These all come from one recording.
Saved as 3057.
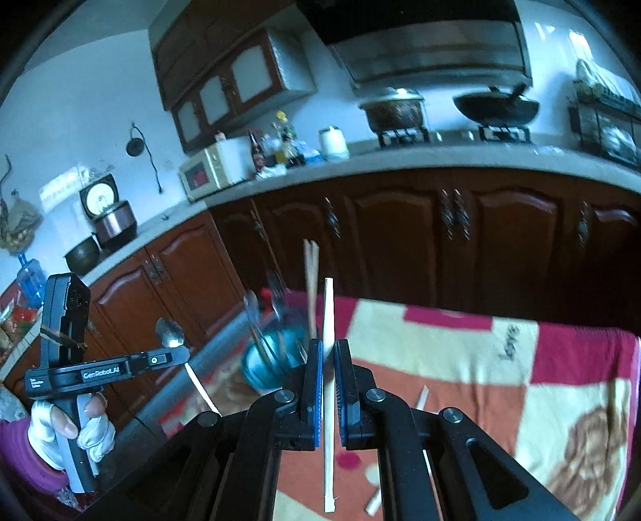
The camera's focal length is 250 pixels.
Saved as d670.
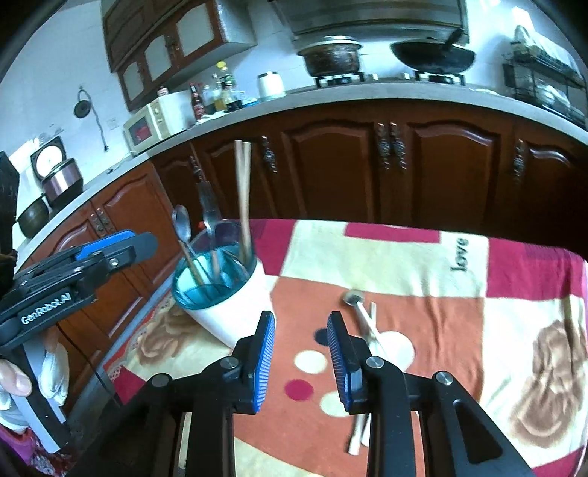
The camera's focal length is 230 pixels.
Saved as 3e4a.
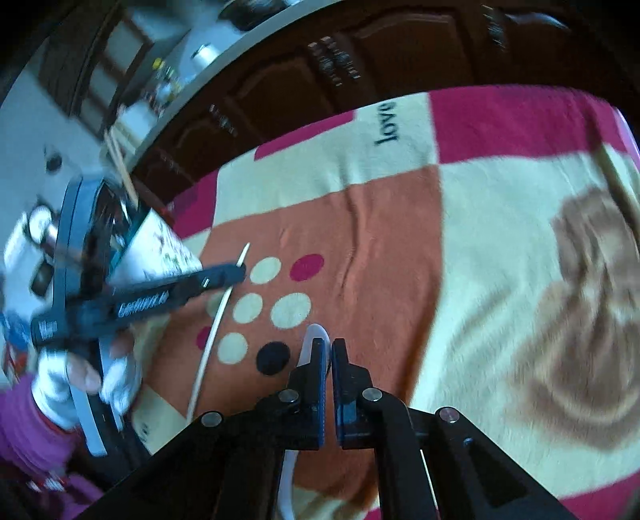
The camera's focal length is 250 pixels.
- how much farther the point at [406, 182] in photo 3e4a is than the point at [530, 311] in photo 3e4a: 95 mm.
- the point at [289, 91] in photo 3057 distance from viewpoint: 923 mm.
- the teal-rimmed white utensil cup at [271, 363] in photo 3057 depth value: 361 mm.
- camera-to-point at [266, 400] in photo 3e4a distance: 78 mm.
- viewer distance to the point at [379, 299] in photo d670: 313 mm.
